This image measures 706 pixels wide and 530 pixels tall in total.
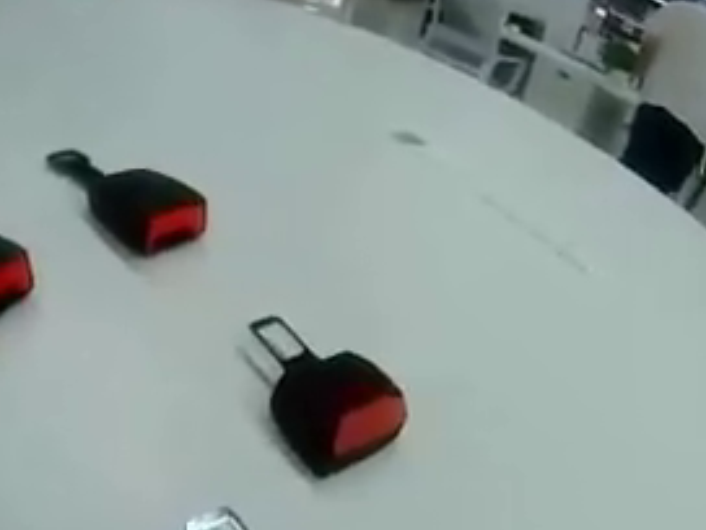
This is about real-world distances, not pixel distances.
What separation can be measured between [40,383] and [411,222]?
0.357 meters

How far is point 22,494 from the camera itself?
6.87 inches

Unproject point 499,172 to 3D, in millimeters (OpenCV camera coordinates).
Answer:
(209, -135, 757)

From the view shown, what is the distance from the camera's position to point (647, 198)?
41.22 inches

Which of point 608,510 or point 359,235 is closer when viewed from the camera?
point 608,510

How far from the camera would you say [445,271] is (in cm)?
44.5

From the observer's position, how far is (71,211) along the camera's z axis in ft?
1.179

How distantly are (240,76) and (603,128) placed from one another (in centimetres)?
285.2

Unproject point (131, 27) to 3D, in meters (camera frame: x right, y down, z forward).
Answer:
(-0.366, -0.458, 0.897)

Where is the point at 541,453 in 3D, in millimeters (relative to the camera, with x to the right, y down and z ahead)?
(117, 103, 303)

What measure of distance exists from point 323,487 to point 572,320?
317mm

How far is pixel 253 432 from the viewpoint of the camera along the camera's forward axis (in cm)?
24.5

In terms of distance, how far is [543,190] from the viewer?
30.34 inches

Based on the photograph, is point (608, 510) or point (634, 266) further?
point (634, 266)

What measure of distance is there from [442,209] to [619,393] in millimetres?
252

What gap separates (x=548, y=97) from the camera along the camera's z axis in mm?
3160

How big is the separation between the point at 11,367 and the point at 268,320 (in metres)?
0.146

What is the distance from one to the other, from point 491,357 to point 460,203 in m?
0.261

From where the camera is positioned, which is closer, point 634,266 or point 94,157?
point 94,157

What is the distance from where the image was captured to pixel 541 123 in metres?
1.146

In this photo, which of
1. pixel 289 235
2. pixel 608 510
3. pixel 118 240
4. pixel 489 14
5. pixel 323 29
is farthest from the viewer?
pixel 489 14

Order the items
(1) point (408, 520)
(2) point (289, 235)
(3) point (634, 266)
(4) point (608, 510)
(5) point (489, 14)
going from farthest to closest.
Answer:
1. (5) point (489, 14)
2. (3) point (634, 266)
3. (2) point (289, 235)
4. (4) point (608, 510)
5. (1) point (408, 520)

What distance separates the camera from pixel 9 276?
0.249 meters
